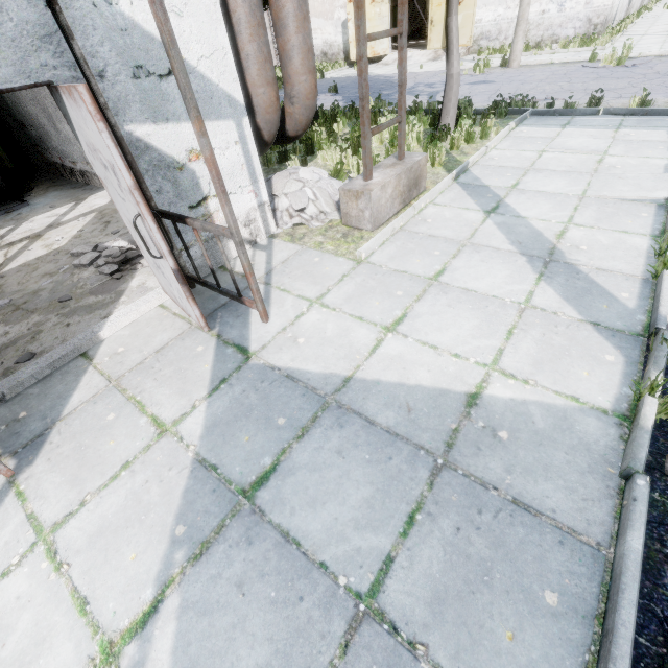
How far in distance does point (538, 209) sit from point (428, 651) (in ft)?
17.6

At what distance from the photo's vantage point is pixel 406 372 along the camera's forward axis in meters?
3.00

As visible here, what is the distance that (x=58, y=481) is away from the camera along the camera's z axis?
103 inches

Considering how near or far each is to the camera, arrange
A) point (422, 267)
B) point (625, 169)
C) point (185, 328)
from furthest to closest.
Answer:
point (625, 169) > point (422, 267) > point (185, 328)

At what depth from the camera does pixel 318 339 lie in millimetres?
3449

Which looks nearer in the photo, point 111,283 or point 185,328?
point 185,328

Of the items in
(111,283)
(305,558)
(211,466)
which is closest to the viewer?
(305,558)

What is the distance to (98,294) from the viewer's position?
445 cm

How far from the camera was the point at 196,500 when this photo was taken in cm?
238

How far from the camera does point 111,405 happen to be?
3141 mm

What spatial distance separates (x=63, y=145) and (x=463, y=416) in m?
10.9

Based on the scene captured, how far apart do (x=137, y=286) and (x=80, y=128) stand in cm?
213

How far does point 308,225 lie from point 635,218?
14.8ft

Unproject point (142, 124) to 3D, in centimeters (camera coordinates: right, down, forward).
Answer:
(-200, -219, 349)

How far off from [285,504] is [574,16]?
25.8 meters

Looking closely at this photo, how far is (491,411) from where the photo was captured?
2.61 metres

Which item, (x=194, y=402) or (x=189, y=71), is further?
(x=189, y=71)

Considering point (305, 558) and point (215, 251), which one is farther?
point (215, 251)

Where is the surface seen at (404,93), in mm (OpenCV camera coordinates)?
(1035, -3534, 4906)

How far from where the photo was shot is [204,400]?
10.00ft

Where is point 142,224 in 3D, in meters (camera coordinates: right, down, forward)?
(-1.72, -0.98, 3.00)

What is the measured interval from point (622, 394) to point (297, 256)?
12.6 feet

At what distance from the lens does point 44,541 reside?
7.56 ft
